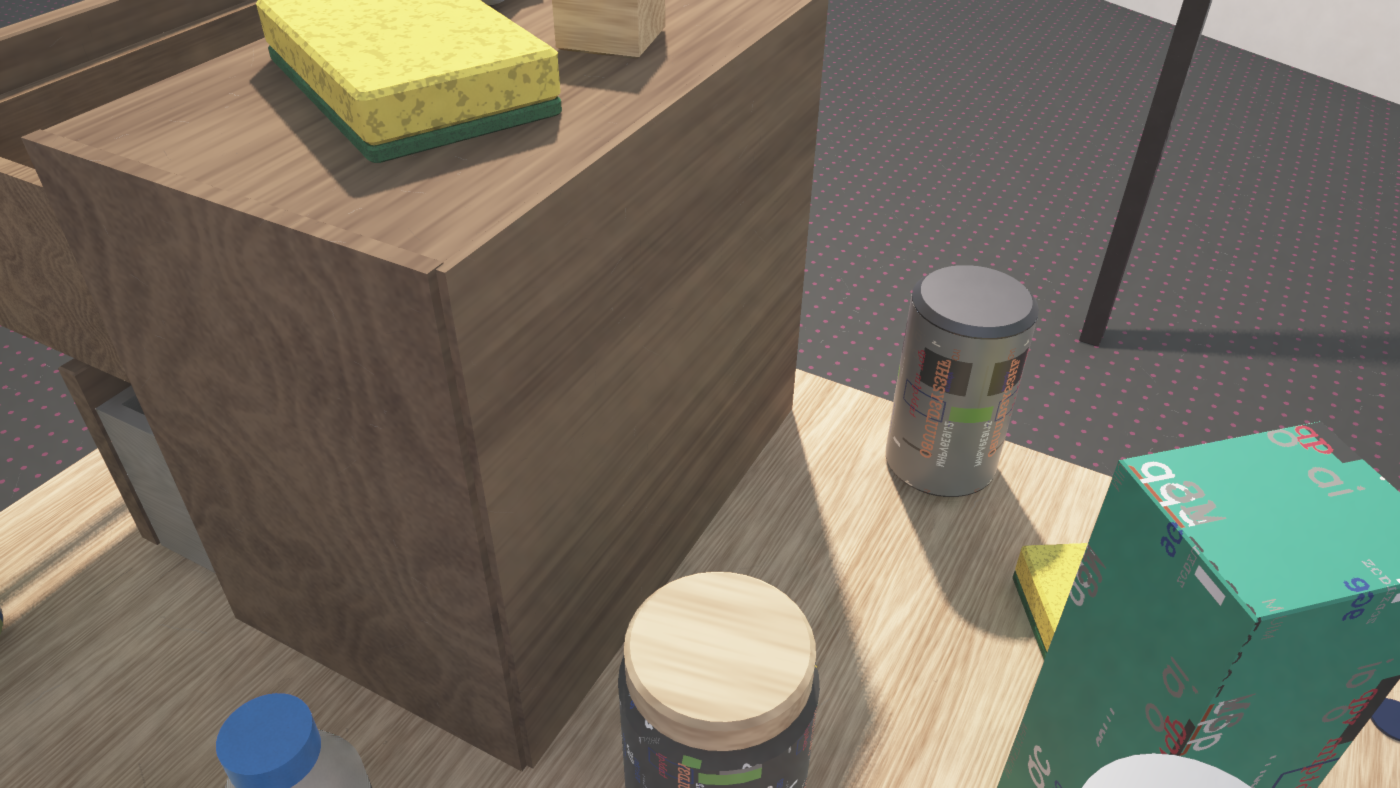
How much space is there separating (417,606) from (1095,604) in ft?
0.85

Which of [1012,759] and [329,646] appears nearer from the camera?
[1012,759]

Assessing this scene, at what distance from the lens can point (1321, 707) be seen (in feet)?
1.03

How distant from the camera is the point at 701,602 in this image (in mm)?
346

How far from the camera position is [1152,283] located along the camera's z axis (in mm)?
2164

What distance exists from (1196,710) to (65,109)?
1.732 ft

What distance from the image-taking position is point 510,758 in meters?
0.46

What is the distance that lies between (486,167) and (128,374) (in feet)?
0.64

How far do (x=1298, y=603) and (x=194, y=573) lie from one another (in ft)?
1.67

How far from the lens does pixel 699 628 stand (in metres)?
0.34

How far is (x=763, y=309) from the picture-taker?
544 millimetres

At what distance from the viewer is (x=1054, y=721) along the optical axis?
1.253ft

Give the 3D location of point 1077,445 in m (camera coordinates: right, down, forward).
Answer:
(0.656, 0.089, 1.767)

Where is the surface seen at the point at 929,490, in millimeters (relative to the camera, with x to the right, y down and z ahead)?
(132, 56, 587)

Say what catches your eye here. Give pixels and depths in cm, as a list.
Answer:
- can (958, 378): 53.3 cm
- jar (718, 687): 32.1 cm

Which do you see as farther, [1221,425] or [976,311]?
[1221,425]

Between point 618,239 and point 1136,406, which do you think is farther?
point 1136,406

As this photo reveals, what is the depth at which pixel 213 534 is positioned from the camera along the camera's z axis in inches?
18.59
